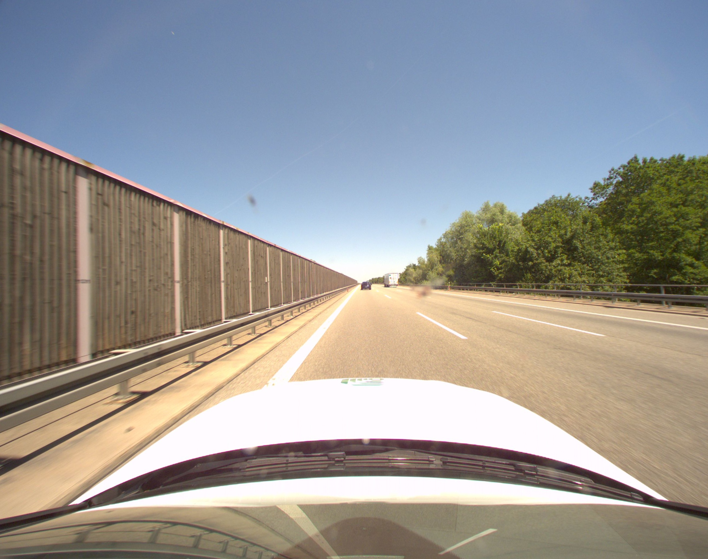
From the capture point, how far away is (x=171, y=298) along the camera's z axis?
5.81 metres

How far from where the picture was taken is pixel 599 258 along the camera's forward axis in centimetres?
2449

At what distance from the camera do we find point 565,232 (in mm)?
27306

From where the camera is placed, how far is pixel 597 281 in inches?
937

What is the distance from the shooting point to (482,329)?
844cm

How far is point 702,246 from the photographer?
1011 inches

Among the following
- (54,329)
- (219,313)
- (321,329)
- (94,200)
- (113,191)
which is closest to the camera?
(54,329)

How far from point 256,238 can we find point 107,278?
21.2ft

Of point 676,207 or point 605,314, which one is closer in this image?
point 605,314

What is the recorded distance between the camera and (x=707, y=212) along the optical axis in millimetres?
24328

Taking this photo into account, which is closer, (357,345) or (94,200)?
(94,200)

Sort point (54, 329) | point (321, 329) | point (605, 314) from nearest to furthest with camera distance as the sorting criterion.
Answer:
point (54, 329) < point (321, 329) < point (605, 314)

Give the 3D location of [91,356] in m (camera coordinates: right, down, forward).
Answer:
(-4.16, 1.21, 4.12)

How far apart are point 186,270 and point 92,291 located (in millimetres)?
2225

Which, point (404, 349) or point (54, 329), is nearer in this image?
point (54, 329)

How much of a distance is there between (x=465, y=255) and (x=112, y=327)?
46.4m

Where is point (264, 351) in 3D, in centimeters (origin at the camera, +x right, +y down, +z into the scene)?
(-202, 154, 566)

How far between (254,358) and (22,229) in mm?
3528

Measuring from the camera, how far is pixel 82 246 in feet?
13.2

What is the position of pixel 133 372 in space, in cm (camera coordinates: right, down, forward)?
(-258, 107, 303)

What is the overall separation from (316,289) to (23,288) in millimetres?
20995

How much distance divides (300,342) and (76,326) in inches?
158

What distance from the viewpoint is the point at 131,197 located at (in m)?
4.89
